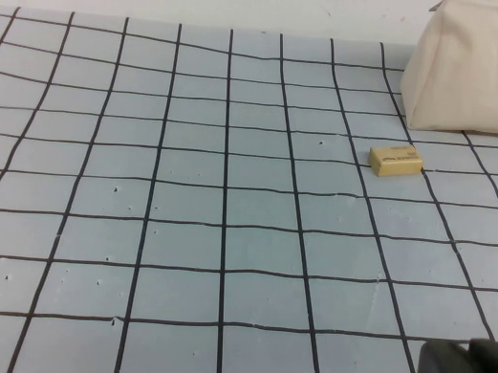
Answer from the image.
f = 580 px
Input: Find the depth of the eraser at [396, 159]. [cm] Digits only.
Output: 41.2
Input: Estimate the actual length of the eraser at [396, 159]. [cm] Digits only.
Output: 3.7
